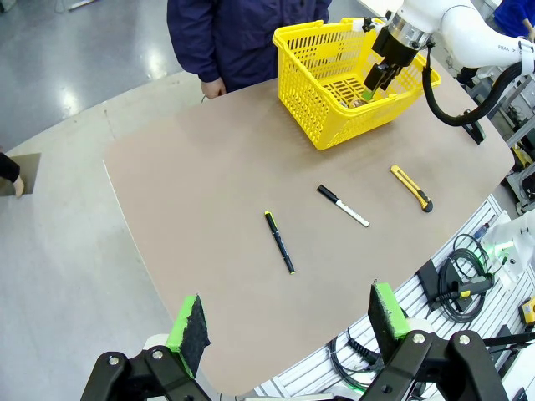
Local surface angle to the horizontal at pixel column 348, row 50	84 deg
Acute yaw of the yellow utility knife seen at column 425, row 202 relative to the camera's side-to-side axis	52 deg
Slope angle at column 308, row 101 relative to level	81 deg
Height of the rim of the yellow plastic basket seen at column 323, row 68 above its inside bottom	18.3 cm
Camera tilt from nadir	25 deg
